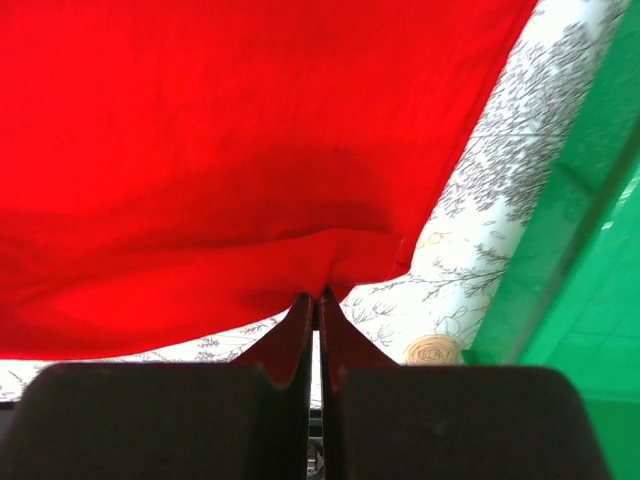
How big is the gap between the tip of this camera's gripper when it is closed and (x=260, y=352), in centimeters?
6.6

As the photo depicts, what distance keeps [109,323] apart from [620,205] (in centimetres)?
25.2

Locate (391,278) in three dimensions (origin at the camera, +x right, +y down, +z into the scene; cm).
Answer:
(4.0, 1.9, 22.0)

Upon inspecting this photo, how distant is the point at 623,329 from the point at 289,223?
217mm

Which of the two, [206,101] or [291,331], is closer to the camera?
[291,331]

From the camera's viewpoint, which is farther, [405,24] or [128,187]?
[128,187]

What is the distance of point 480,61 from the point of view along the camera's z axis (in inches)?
6.26

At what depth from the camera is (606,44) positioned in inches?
6.15

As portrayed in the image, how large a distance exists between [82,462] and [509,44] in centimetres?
18.5

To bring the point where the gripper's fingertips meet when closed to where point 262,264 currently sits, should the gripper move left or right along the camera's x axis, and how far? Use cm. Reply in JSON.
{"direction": "left", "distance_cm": 2.8}

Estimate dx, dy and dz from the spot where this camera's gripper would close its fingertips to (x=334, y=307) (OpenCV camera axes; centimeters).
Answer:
(0.6, 0.0, -3.1)

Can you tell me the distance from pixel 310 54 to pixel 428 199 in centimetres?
8.8

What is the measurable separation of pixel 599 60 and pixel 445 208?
8.6 cm

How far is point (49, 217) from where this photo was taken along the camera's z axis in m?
0.20

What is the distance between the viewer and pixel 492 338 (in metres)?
0.22

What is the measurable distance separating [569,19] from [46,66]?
21.2 centimetres

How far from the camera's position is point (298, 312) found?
4.47 inches

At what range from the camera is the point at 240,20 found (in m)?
0.15

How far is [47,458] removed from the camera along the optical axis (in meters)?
0.03

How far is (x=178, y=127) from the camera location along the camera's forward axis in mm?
176

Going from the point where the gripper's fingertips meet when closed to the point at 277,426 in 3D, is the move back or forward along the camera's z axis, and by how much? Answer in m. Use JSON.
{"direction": "back", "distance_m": 0.098}

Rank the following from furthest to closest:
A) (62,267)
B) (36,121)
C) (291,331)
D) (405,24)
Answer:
(62,267) > (36,121) > (405,24) > (291,331)

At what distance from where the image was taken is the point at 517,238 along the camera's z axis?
0.21 metres

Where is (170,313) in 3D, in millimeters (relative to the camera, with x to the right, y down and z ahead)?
(-85, 39, 223)

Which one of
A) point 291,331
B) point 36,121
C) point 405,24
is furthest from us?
point 36,121

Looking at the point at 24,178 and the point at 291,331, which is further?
the point at 24,178

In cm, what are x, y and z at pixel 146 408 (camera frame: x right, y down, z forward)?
(-1.4, 1.3, 3.2)
